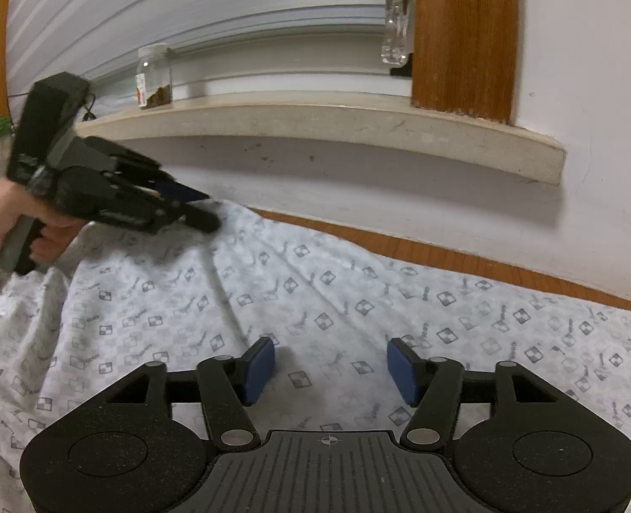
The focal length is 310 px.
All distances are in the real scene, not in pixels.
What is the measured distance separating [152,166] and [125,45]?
12.17 inches

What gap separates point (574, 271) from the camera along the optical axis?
0.204m

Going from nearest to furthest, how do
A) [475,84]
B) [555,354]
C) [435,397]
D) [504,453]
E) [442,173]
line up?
[504,453]
[435,397]
[555,354]
[475,84]
[442,173]

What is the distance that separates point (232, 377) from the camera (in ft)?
0.300

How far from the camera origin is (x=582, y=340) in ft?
0.493

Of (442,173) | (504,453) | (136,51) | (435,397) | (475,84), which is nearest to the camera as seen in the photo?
(504,453)

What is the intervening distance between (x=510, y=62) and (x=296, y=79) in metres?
0.240

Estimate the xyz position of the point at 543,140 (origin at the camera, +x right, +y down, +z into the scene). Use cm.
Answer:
(14.1, -7.4, 15.3)

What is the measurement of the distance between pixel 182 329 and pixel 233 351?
39mm

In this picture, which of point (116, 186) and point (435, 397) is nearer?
point (435, 397)

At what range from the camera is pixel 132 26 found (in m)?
0.333

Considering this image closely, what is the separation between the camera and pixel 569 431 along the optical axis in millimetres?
44

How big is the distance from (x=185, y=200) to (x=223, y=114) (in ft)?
0.260

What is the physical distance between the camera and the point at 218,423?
61 mm

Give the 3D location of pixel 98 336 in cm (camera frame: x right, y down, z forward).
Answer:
(-13.9, 4.9, 16.5)

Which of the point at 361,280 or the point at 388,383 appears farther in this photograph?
the point at 361,280

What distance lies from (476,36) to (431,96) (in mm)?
57

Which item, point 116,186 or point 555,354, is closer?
point 555,354

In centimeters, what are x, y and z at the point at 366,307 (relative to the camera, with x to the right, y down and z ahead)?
(3.1, 3.1, 19.2)

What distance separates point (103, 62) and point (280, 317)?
0.549 metres

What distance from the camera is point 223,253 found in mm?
239

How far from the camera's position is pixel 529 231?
0.213 meters

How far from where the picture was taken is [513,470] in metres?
0.040
